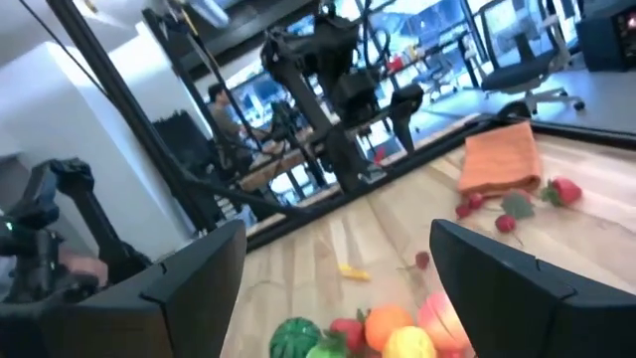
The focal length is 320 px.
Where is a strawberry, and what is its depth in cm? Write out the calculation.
Position in the image: (561, 192)
Edges: (555, 206), (569, 179)
Size in the image = √((569 − 555)² + (206 − 179)²) = 30 px
Actual size ≈ 3.8 cm
Distance from the camera = focal length × actual size / size in the image = 320 × 3.8 / 30 = 40.5 cm
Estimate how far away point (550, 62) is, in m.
2.33
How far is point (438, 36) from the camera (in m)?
3.70
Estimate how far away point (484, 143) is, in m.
0.66
